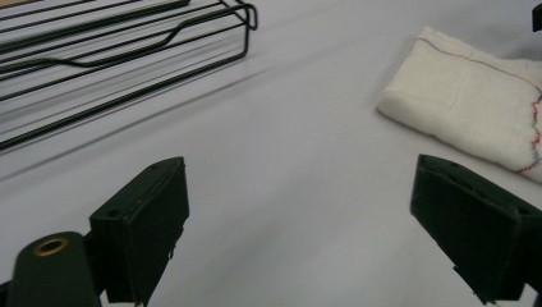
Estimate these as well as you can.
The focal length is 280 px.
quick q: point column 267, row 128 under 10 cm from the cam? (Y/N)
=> N.
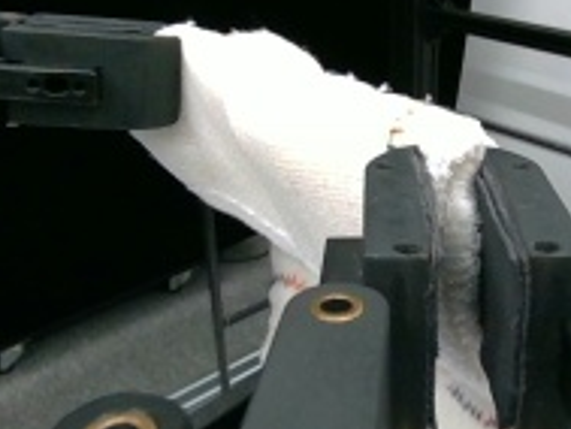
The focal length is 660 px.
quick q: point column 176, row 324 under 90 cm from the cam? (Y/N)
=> N.
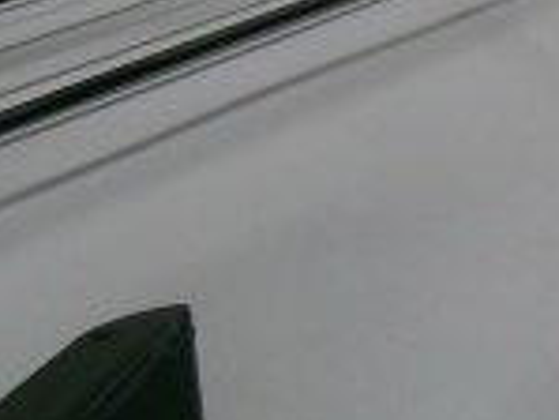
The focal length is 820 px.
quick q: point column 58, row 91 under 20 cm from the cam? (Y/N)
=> N.
